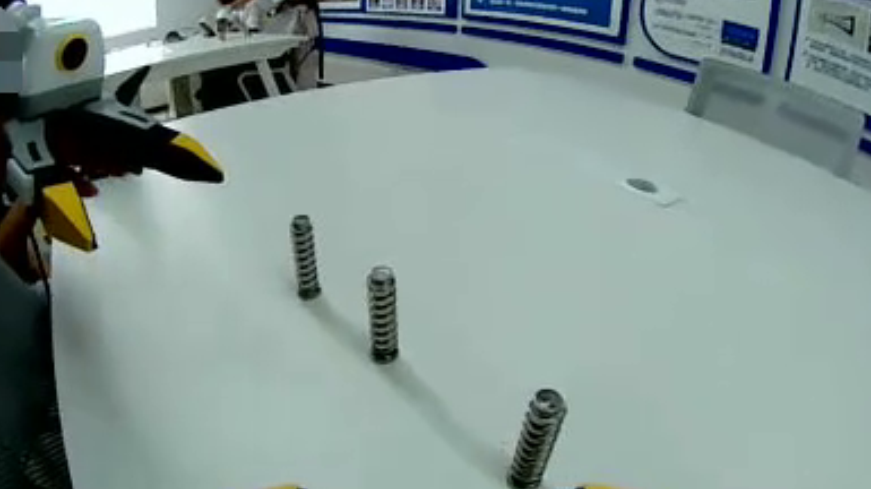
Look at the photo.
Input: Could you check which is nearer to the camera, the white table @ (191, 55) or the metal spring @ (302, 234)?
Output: the metal spring
